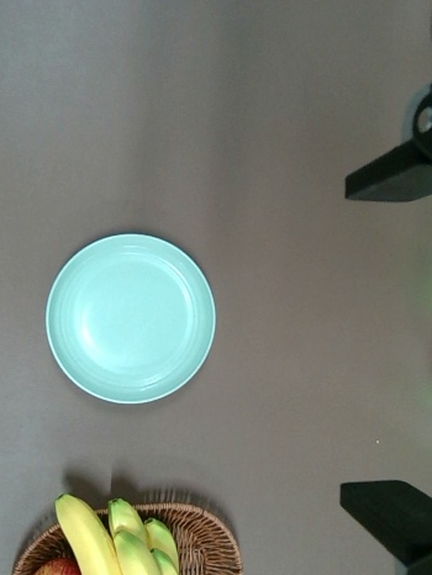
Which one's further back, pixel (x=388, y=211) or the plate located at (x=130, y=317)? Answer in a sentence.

Given pixel (x=388, y=211) and the plate located at (x=130, y=317), the farther one from the lens is pixel (x=388, y=211).

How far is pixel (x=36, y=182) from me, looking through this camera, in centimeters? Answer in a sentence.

Looking through the camera, pixel (x=36, y=182) is about 54.7 cm away.

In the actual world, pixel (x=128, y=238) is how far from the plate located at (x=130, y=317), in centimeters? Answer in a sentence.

From pixel (x=128, y=238) to the plate located at (x=130, y=317) it is 9.5 cm.

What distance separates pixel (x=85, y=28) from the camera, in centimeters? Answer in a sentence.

The estimated depth of pixel (x=85, y=28) from the camera is 56.8 cm.

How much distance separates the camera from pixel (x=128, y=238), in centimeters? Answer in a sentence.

Relative to the camera, pixel (x=128, y=238) sits at a depth of 55.8 cm.

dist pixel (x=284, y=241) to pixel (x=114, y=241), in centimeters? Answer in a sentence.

Measured point to point, pixel (x=284, y=241) and pixel (x=114, y=241) are 22.6 cm apart.

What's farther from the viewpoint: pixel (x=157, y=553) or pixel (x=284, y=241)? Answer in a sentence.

Of pixel (x=157, y=553) and pixel (x=284, y=241), the one sitting further away is pixel (x=284, y=241).

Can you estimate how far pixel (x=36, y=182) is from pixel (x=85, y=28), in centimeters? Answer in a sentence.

Between pixel (x=85, y=28) and pixel (x=36, y=182), the distance is 19.1 cm.

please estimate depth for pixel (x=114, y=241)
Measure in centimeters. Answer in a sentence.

The distance from the camera to pixel (x=114, y=241) is 55.3 cm.

